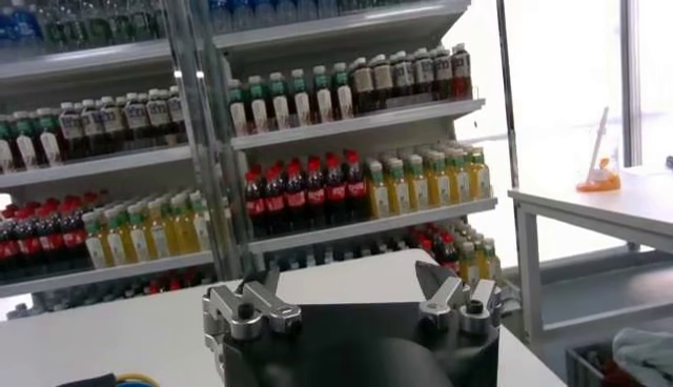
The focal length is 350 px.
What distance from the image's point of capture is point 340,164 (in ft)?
4.016

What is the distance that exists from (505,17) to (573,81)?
0.939 meters

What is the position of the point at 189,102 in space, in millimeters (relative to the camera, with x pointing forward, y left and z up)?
(1035, 449, 283)

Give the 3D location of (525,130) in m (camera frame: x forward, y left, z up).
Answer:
(1.739, -0.927, 0.333)

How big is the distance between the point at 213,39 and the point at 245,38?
0.338 ft

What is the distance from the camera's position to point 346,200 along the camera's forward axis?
4.043 ft

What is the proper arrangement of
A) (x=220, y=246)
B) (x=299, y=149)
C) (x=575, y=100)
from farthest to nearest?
(x=575, y=100) → (x=299, y=149) → (x=220, y=246)

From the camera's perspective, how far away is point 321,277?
624 mm

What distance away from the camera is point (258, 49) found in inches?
49.98

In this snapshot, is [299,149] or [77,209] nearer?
[77,209]

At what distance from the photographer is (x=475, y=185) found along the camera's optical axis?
124.1cm

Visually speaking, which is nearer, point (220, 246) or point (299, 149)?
point (220, 246)

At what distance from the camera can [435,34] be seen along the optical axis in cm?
144.9

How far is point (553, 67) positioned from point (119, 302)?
6.631 feet

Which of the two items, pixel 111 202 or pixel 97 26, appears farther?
pixel 111 202

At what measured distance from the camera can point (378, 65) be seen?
1.209 m

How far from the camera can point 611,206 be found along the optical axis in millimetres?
778

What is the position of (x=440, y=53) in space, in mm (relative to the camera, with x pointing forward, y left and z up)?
(1218, -350, 506)

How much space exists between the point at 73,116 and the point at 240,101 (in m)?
0.550

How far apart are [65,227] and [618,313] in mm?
1842

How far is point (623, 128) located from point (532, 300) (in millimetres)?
1426

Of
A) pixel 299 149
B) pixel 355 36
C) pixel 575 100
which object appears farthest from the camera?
pixel 575 100

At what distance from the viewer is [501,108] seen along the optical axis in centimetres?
163.9
